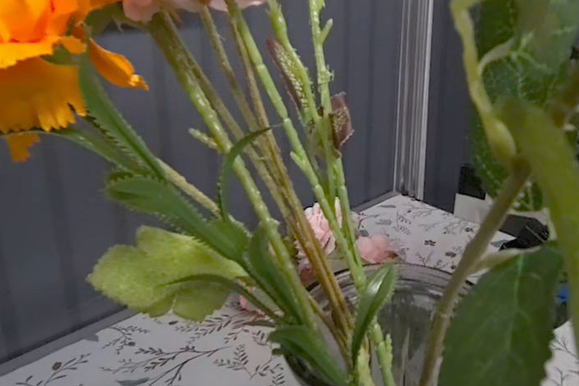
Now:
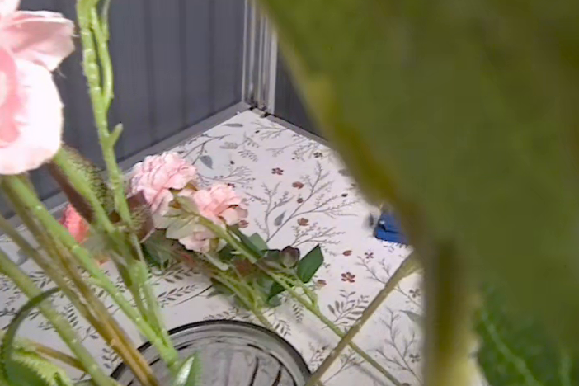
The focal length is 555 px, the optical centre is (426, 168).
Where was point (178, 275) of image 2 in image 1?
hidden
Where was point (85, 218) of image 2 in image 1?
[293, 102]
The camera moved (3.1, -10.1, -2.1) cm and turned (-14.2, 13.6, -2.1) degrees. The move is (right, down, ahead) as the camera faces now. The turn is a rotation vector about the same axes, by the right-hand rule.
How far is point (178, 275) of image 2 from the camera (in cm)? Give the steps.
Match in image 1: hidden, so can't triangulate
Depth ≈ 59.2 cm
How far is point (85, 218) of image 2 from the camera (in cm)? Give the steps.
Match in image 1: (293, 102)
Lens distortion: small
With the camera's turn undone = (293, 102) rotated by (14.2, -13.6, 2.1) degrees = (132, -68)
Shift in y = -68 − 218 = -286 px
Pixels from centre = -68 − 168 = -236 px
Depth = (focal length × move down − pixels from centre × move ahead) / shift = (555 × (-10.1) − (-236) × (-2.1)) / (-286) = (-5605.5 − 495.6) / (-286) = -6101.1 / (-286) = 21.3 cm
